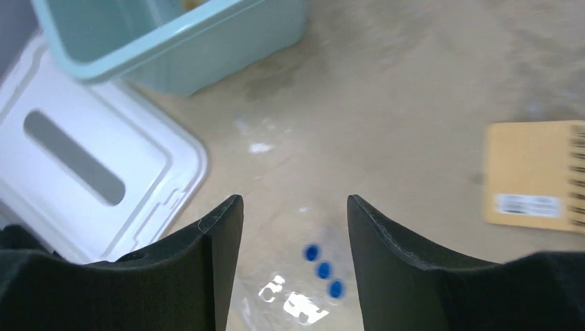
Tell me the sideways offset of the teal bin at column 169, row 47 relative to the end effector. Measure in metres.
From here, 0.092 m left.

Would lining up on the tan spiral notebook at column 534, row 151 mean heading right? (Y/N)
Y

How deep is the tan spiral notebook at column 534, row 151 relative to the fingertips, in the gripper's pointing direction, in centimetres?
11.5 cm or so.

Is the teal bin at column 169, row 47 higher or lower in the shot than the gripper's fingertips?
In the shot, the teal bin at column 169, row 47 appears higher than the gripper's fingertips.

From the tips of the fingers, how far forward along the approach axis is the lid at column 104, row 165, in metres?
0.147 m ahead.

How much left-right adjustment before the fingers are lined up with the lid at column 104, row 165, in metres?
Roughly 0.232 m left.

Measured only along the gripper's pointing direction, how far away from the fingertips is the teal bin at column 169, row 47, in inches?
About 4.9 in, forward only.

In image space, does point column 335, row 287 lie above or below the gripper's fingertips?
In the shot, point column 335, row 287 is below the gripper's fingertips.

